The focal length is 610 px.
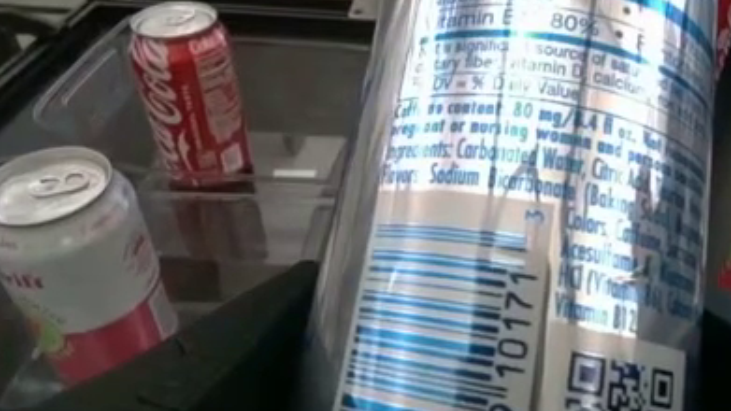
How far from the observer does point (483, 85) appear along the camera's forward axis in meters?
0.07

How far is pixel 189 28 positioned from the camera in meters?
0.41

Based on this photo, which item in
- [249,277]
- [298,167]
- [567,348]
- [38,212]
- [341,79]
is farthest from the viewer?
[341,79]

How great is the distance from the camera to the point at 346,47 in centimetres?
63.6

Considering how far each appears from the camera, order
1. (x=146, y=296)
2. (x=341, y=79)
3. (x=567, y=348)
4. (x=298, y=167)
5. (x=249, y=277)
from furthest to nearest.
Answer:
(x=341, y=79)
(x=298, y=167)
(x=249, y=277)
(x=146, y=296)
(x=567, y=348)

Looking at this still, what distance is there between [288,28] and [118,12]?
0.653ft

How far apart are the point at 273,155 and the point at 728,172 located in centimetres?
39.4

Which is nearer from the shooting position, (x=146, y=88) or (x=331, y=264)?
(x=331, y=264)

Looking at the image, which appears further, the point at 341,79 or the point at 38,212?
the point at 341,79

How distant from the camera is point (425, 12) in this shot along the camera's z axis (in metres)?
0.08

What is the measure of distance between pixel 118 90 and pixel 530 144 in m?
0.46

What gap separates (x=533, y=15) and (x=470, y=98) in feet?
0.04

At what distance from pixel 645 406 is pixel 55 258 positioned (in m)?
0.28

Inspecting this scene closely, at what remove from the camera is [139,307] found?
1.062 ft

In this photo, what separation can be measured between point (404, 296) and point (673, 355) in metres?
0.03

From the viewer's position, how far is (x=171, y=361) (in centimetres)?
6.9

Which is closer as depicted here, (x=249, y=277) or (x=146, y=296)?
(x=146, y=296)

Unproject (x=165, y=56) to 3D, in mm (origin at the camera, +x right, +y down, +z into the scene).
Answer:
(-129, -97, 408)

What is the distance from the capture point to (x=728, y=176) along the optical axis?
19.27 inches

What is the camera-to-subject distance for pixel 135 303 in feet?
1.05

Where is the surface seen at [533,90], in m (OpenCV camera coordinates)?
(0.020, -0.014, 0.071)

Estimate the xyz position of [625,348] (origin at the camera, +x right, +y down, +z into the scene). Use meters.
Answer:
(0.029, 0.016, 0.065)

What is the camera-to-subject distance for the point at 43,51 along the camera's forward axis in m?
0.65
